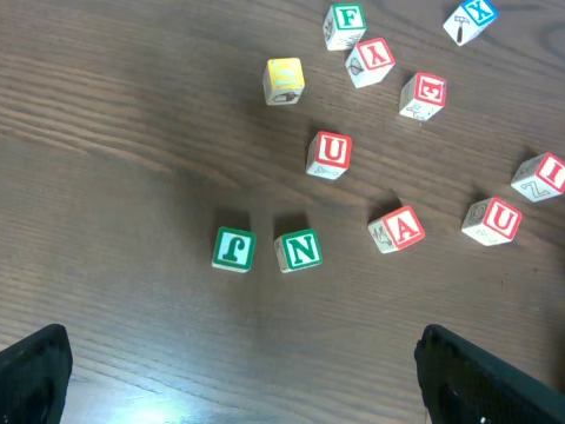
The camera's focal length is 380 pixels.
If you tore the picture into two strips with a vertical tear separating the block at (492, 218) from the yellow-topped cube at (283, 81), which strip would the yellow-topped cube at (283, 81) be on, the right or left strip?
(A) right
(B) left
B
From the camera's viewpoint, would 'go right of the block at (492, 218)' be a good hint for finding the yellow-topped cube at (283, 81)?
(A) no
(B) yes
A
